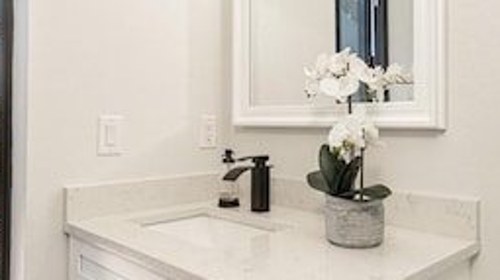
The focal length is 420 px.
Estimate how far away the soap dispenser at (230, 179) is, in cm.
161.2
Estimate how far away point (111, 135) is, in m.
1.386
